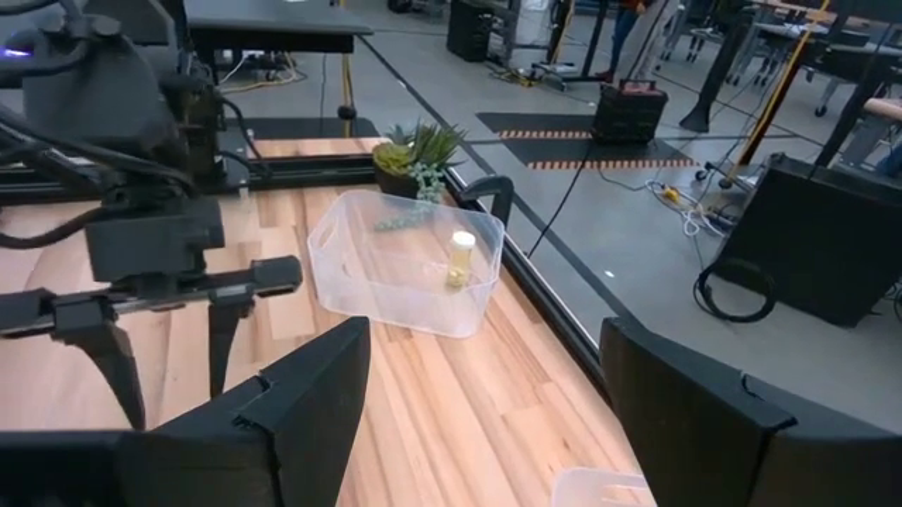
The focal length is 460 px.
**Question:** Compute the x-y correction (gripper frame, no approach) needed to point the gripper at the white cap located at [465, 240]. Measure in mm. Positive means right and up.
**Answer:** (9, -114)

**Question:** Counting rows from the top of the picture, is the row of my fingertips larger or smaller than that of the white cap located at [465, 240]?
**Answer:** larger

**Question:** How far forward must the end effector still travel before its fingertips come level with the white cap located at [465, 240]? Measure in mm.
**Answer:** 405

